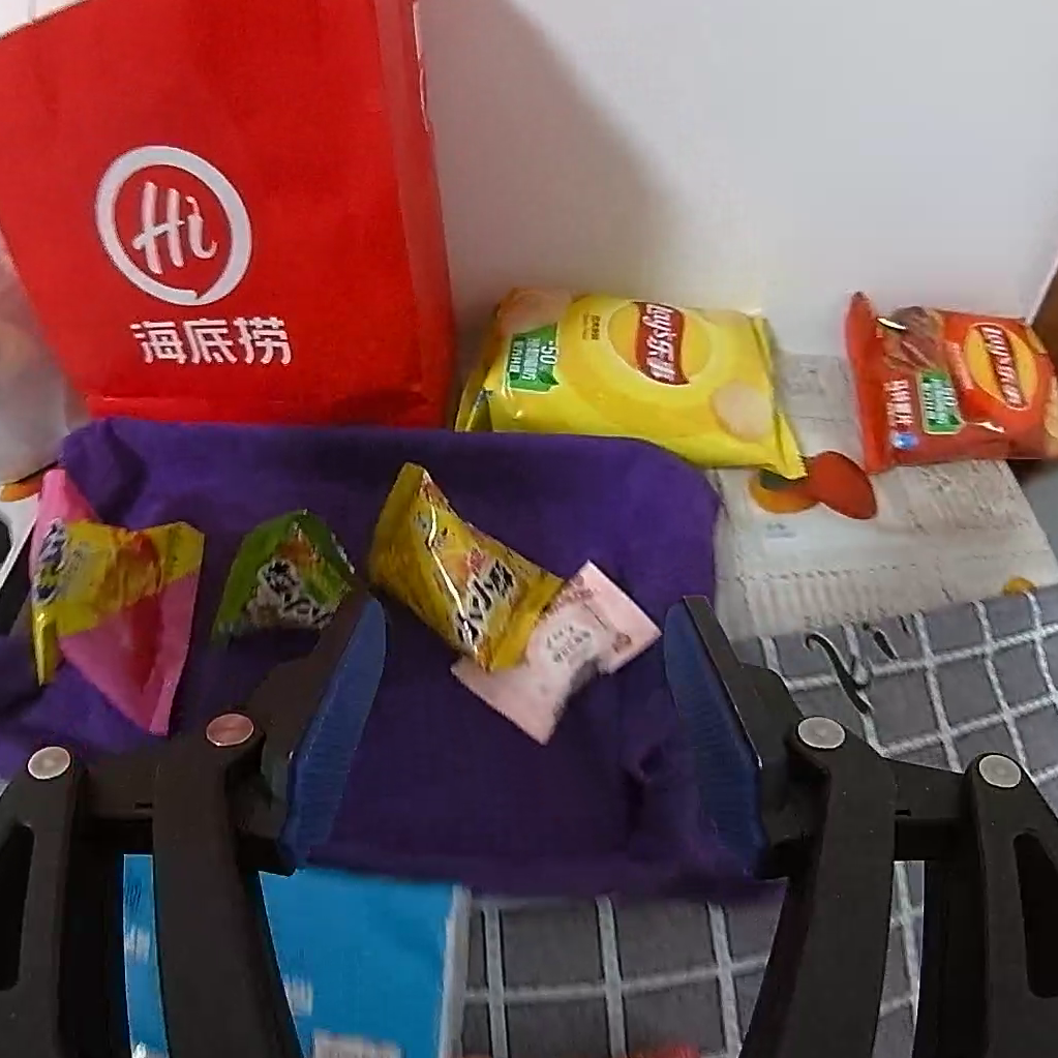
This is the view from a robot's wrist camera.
The vertical direction in the picture that takes the purple cloth at pixel 451,793 to the yellow snack packet at pixel 474,588 is up.
If the green packet at pixel 291,574 were picked up and set down at the pink snack packet at pixel 590,630, it would have traveled across the image to the right.
Looking at the image, the pink snack packet at pixel 590,630 is positioned relative to the purple cloth at pixel 451,793 in this vertical direction: up.
To reach the green packet at pixel 291,574, the yellow snack packet at pixel 474,588 would have to move horizontally in the image, toward the left.
In this photo, the way the green packet at pixel 291,574 must go, left or right, to reach the purple cloth at pixel 451,793 is right.
The answer for where the green packet at pixel 291,574 is vertically in the image relative to the purple cloth at pixel 451,793 is up.
